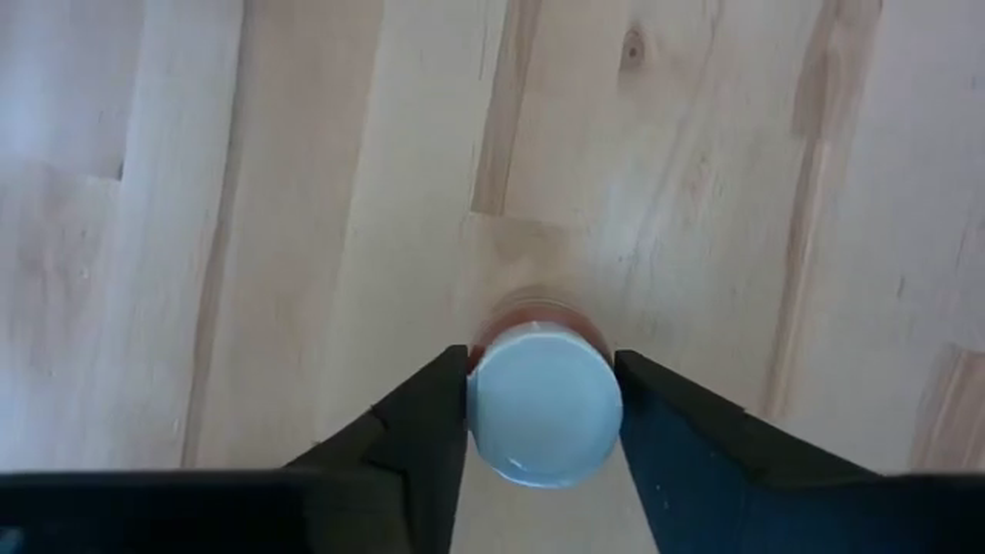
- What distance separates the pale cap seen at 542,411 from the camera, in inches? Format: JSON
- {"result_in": 3.4}
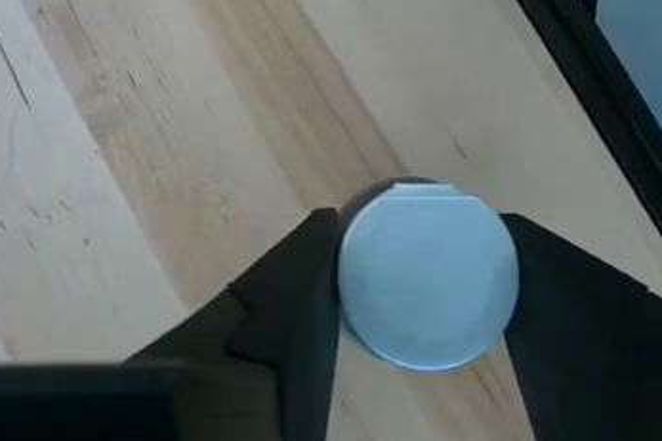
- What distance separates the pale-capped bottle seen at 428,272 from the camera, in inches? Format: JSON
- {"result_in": 3.5}
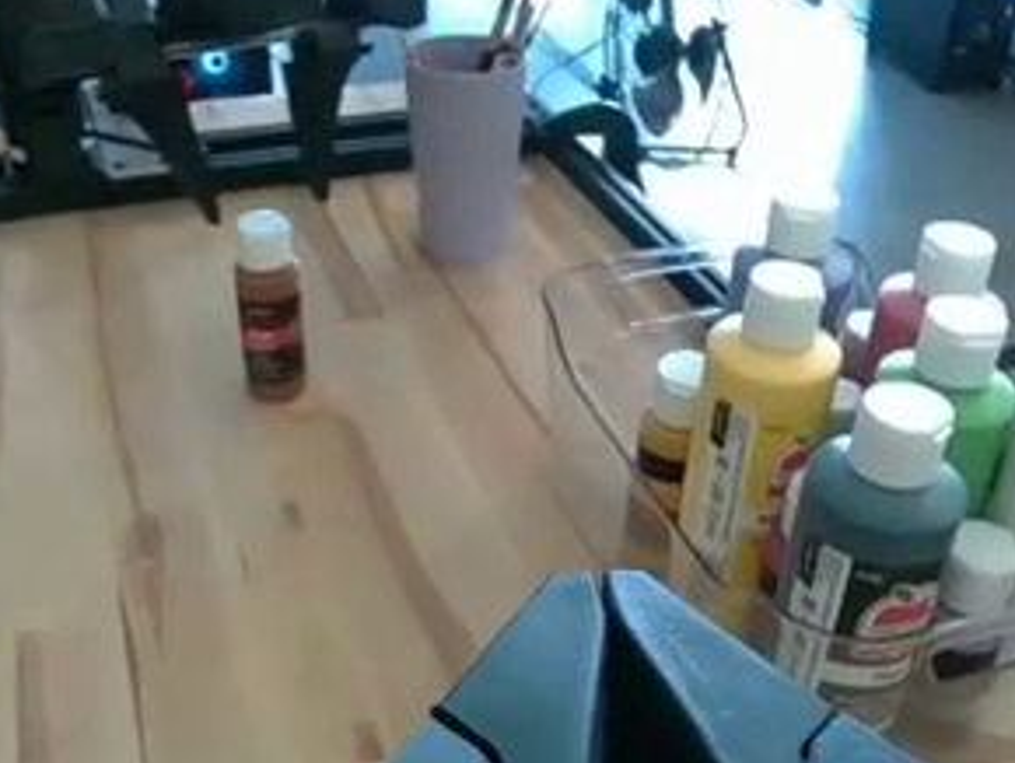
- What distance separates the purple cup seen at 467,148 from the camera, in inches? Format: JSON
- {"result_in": 27.6}
